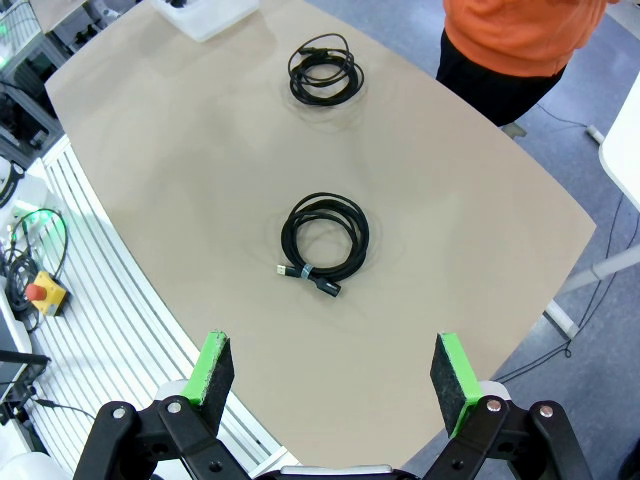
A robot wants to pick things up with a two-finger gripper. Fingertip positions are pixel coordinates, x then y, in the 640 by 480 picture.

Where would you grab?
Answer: [[342, 238], [374, 229]]

